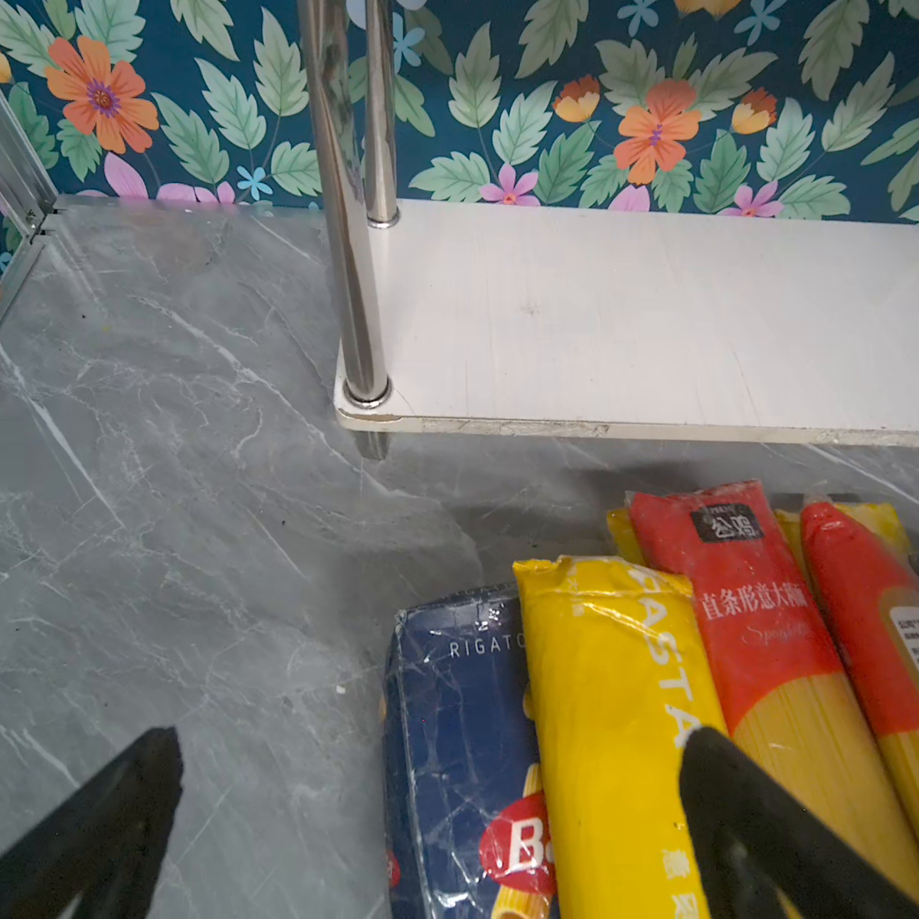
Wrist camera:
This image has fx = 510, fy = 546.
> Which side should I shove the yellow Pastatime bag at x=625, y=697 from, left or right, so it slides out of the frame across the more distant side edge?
Right.
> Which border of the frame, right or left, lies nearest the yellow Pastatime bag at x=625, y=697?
Right.
